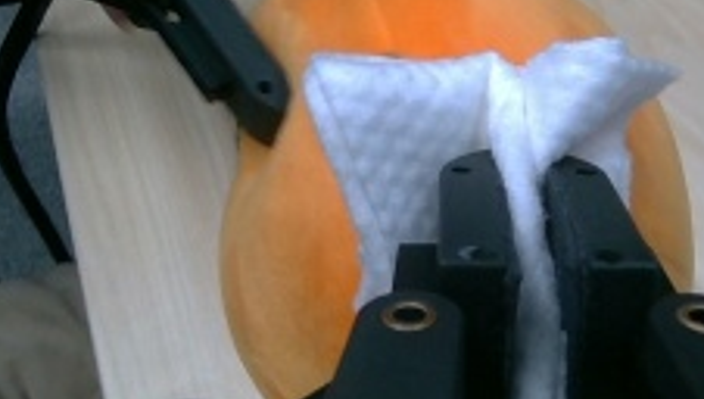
how far between the toy located at (303, 235) and the spot at pixel (665, 51)
22.4 centimetres
how far between the wipe located at (412, 141) and the spot at pixel (478, 129)
1.2 centimetres
how far between the spot at pixel (316, 285) and the spot at pixel (45, 76)
25.5 centimetres
how far between the spot at pixel (334, 238) and the spot at pixel (390, 356)
5.1 centimetres
How far from the camera would you say the toy located at (303, 235) is?
12.0 centimetres
Let me know the depth of the spot at pixel (337, 20).
14.4 centimetres
